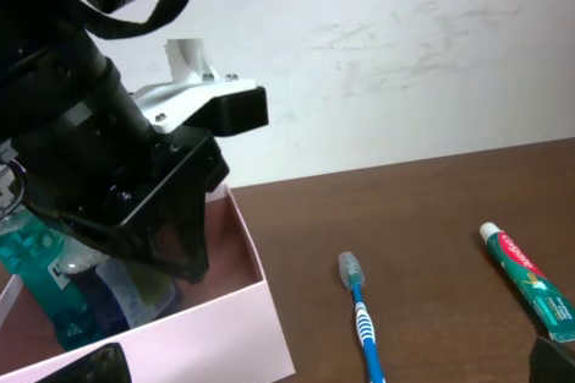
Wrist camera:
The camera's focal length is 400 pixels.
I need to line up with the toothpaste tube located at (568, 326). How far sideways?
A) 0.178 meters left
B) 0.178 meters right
B) 0.178 meters right
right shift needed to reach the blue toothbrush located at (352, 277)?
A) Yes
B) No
A) Yes
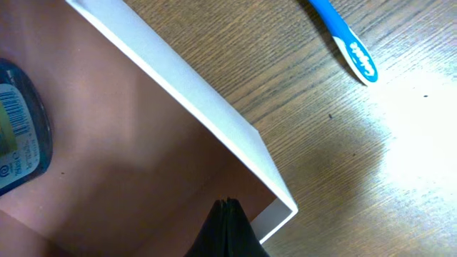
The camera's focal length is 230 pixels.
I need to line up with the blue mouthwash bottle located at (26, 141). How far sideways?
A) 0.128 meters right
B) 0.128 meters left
B) 0.128 meters left
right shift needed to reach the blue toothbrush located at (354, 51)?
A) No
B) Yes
B) Yes
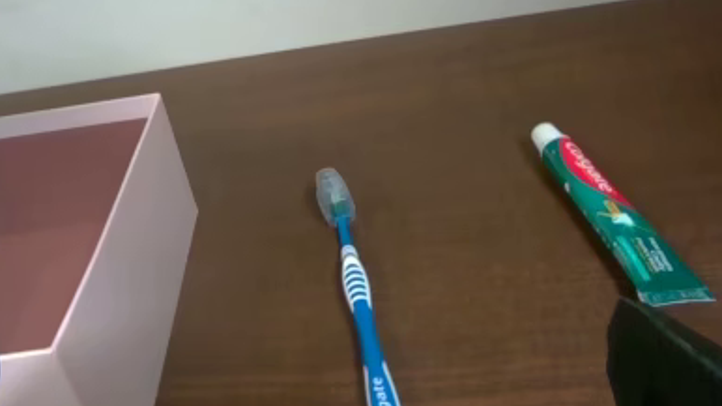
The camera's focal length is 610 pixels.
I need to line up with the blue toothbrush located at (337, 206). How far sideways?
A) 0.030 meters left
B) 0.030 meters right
B) 0.030 meters right
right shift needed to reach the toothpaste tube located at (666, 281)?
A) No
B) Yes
B) Yes
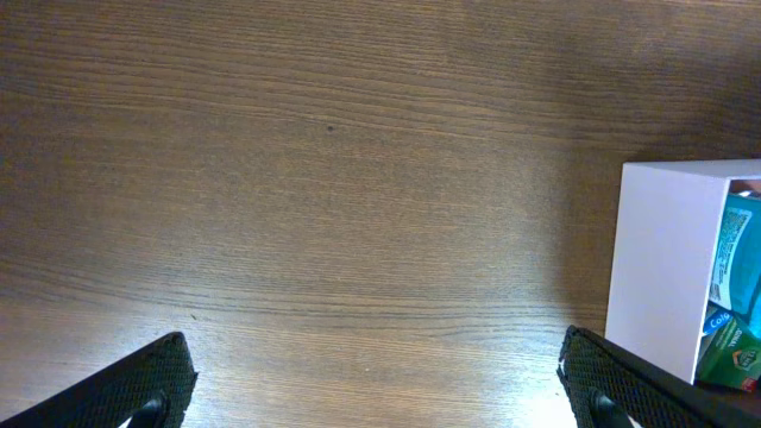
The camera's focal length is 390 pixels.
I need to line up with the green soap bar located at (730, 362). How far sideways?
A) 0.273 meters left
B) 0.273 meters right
B) 0.273 meters right
